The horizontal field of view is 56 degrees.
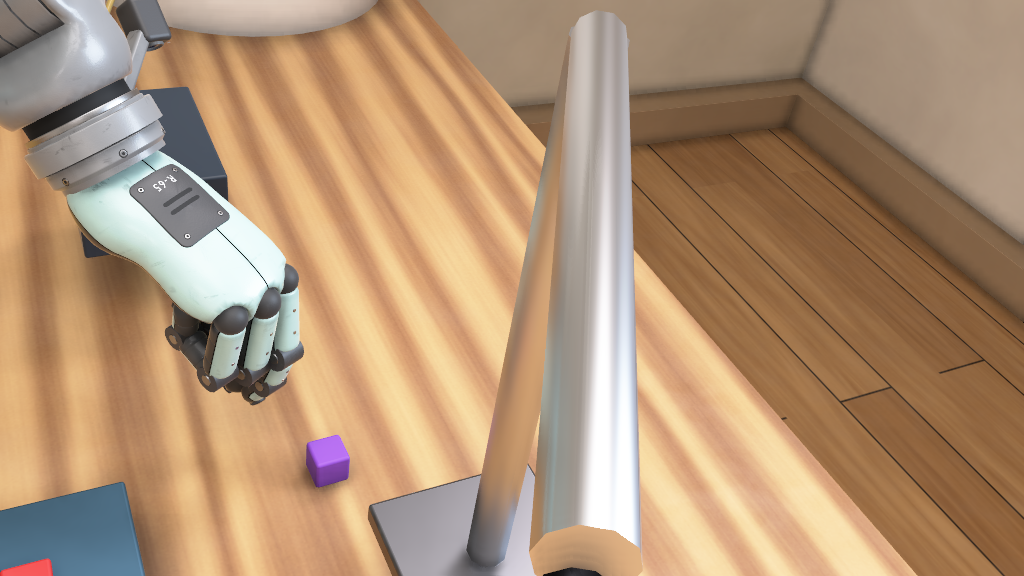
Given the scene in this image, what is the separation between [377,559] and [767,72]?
7.580 ft

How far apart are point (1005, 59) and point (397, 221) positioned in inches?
71.92

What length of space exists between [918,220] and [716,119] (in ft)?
1.81

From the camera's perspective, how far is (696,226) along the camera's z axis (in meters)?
2.19

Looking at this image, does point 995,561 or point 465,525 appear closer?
point 465,525

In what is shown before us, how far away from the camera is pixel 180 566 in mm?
505

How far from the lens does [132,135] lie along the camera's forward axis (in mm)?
456

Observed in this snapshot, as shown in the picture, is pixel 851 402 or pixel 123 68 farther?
pixel 851 402

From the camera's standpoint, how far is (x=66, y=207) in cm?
72.0

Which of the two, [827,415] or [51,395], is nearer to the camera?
[51,395]

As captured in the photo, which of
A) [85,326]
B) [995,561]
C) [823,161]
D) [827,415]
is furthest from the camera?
[823,161]

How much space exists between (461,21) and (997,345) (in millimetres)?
1310

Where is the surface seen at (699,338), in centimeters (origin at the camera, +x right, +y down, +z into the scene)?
(13.7, 3.7, 71.2)

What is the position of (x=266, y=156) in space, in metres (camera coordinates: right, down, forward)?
(-0.205, -0.110, 0.812)

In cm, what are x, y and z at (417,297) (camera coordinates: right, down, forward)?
(-6.8, 0.7, 70.0)

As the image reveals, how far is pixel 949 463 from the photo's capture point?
5.635 ft

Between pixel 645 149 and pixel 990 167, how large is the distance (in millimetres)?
784

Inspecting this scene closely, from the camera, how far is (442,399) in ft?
2.05

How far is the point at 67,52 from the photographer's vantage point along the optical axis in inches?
17.00

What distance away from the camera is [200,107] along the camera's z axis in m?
0.86

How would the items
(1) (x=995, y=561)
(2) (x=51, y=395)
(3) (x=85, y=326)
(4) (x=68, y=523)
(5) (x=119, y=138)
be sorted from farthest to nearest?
1. (1) (x=995, y=561)
2. (3) (x=85, y=326)
3. (2) (x=51, y=395)
4. (4) (x=68, y=523)
5. (5) (x=119, y=138)

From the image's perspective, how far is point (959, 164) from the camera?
2.26 m

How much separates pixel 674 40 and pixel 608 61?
7.220 ft
